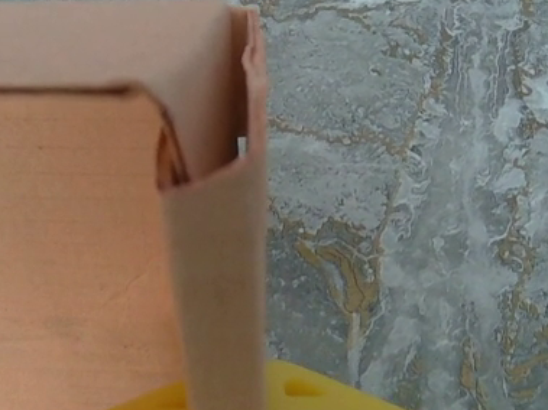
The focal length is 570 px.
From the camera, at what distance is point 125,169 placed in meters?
0.075

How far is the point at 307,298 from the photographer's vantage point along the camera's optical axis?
172 mm

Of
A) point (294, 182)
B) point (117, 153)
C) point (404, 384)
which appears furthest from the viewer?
point (294, 182)

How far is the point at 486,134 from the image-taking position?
0.191m

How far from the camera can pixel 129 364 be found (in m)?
0.097

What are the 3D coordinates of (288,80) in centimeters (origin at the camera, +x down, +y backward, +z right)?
(-4.5, -20.2, 0.5)

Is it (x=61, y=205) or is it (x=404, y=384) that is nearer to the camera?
(x=61, y=205)

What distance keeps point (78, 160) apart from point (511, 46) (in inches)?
7.02

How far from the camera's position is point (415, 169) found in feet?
0.613

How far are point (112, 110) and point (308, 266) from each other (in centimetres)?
11.4

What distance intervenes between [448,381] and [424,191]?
0.190ft

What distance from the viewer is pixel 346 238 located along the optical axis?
0.179 meters

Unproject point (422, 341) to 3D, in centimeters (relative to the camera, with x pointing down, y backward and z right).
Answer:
(3.9, -16.6, 4.2)

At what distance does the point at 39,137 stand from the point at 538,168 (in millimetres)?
162

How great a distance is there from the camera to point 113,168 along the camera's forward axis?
7.5 centimetres

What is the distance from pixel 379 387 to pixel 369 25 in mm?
128

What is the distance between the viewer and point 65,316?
0.299 feet

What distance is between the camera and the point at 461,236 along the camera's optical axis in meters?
0.178

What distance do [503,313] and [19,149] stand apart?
143 millimetres

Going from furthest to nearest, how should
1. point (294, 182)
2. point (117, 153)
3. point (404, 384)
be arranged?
point (294, 182), point (404, 384), point (117, 153)

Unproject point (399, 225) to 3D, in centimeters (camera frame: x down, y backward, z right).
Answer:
(0.6, -18.0, 3.9)

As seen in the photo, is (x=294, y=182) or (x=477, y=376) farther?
(x=294, y=182)

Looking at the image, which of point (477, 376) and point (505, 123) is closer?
point (477, 376)
